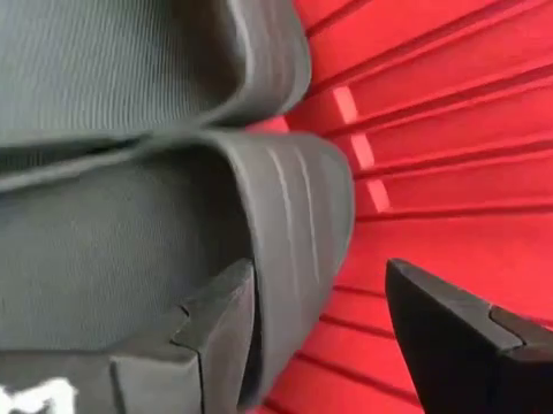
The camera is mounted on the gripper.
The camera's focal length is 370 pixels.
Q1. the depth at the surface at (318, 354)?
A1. Approximately 18.7 centimeters.

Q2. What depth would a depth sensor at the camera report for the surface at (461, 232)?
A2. Its depth is about 20.7 centimeters.

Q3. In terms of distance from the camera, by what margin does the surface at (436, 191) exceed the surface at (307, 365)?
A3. The surface at (436, 191) is farther by 3.2 centimeters.

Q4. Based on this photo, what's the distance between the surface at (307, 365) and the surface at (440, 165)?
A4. I get 13.0 centimeters.

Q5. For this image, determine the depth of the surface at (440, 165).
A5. I'd say 20.7 centimeters.

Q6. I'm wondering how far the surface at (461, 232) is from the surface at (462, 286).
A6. Looks like 3.1 centimeters.

